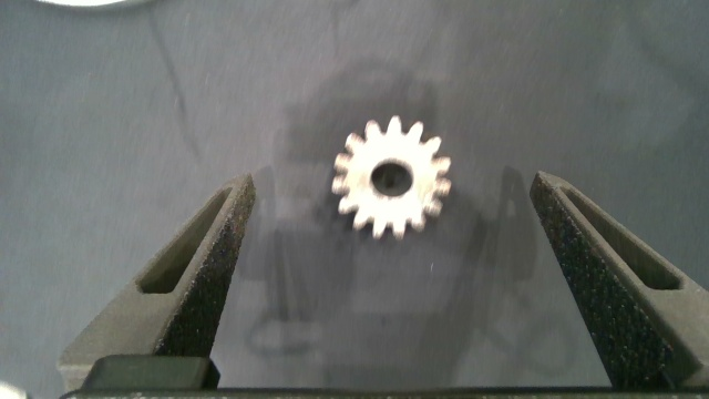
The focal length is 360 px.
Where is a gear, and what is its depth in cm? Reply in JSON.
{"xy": [390, 183], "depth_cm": 13.6}
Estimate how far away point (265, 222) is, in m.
0.158
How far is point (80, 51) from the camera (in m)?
0.143
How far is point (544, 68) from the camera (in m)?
0.139
